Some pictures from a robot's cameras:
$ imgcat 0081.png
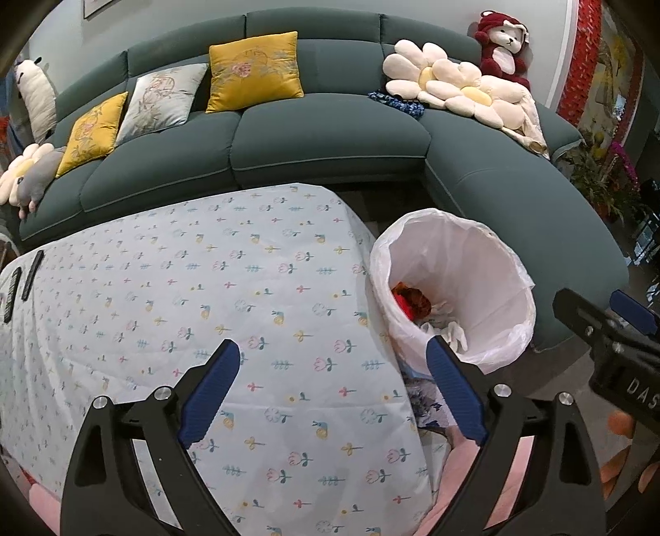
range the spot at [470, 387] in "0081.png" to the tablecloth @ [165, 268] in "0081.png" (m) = 0.40
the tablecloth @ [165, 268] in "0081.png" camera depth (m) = 0.33
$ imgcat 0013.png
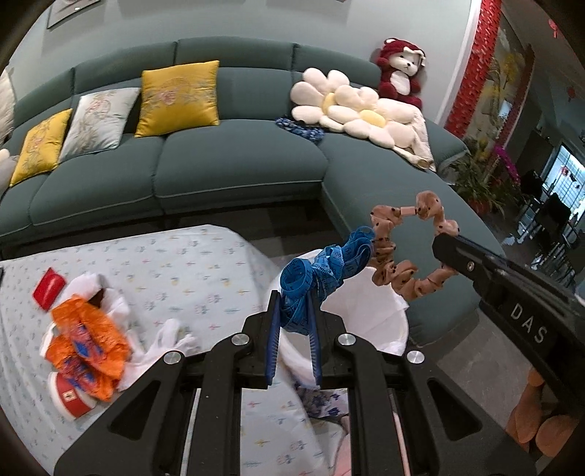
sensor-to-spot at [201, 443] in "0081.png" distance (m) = 0.19
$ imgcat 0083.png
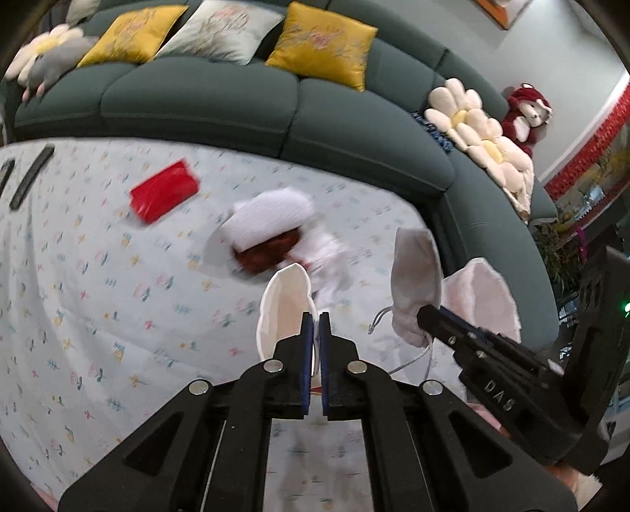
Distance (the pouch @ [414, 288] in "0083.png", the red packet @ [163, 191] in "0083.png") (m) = 0.30
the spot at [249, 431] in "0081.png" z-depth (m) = 0.21
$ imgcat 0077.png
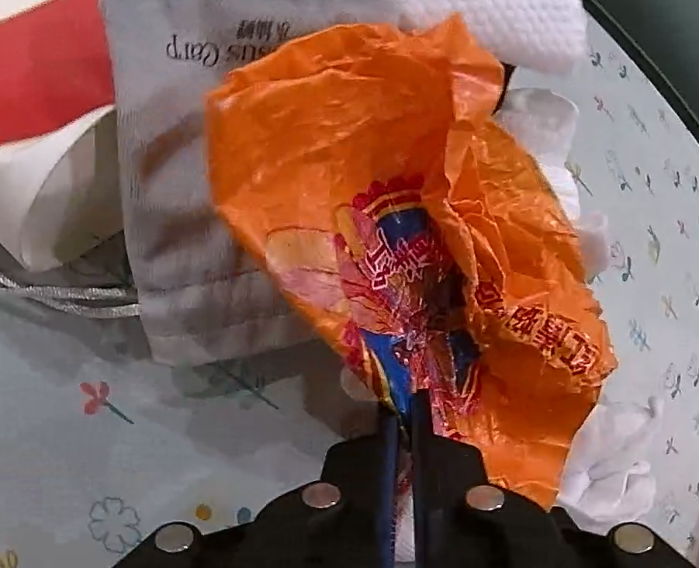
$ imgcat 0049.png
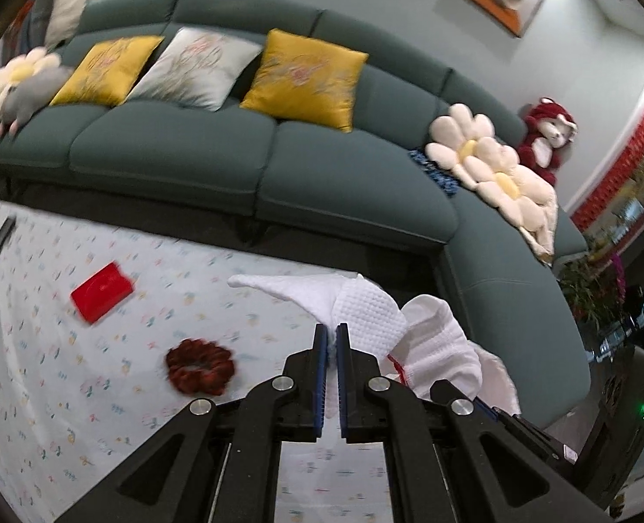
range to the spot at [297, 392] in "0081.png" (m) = 0.24
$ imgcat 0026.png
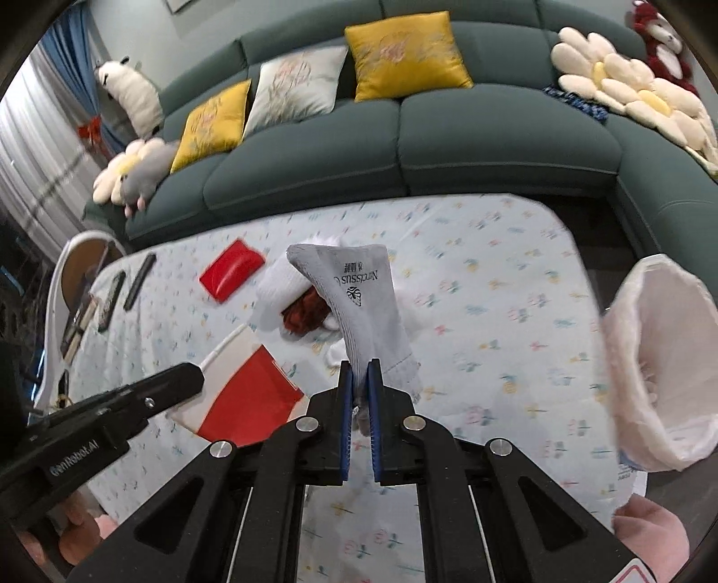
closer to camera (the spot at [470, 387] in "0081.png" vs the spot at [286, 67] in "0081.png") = spot at [470, 387] in "0081.png"
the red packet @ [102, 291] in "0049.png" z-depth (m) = 0.27
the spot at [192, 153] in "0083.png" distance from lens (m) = 0.34
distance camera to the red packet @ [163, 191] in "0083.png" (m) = 0.25
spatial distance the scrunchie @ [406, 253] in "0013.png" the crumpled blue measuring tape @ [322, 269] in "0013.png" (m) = 0.57
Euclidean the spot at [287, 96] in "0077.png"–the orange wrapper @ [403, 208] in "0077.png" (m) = 0.04
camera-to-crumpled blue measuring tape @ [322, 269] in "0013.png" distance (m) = 0.12
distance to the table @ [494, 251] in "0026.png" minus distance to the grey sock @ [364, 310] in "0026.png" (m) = 0.17
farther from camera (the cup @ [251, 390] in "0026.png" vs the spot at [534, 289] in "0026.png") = spot at [534, 289] in "0026.png"
